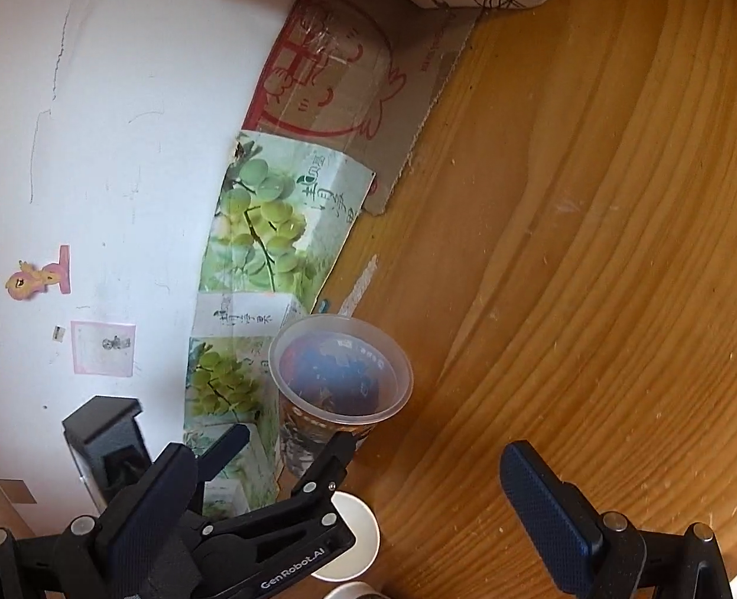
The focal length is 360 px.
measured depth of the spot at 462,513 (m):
0.185
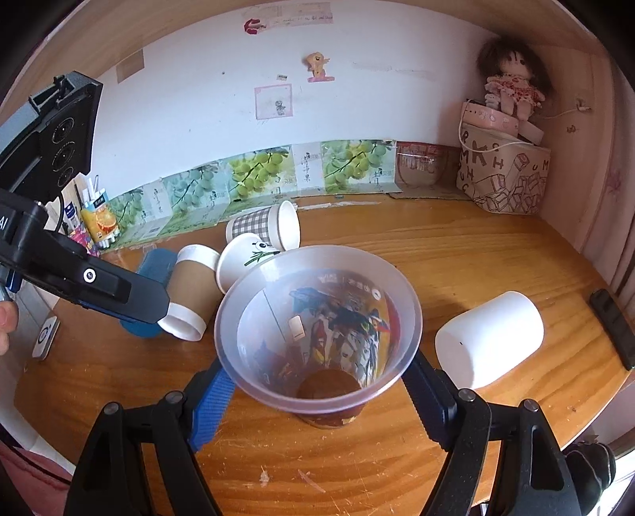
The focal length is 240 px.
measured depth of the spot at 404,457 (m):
0.135
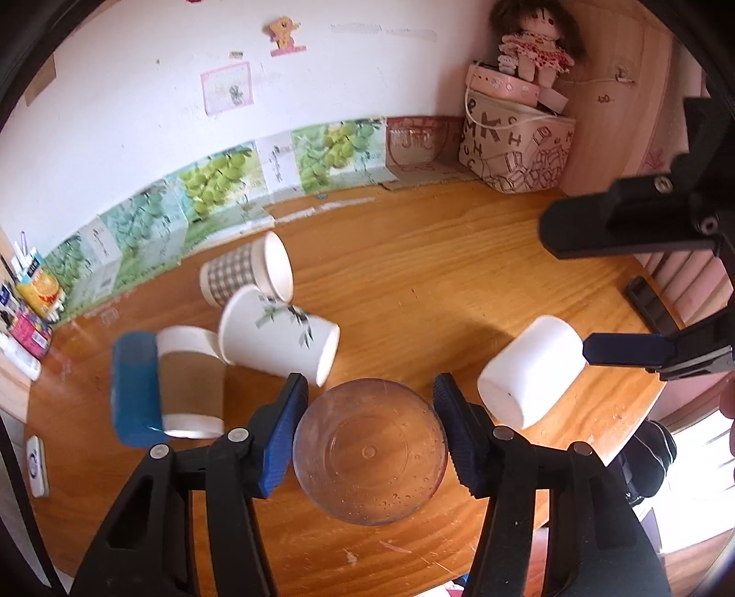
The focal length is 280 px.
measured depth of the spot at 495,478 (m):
0.061
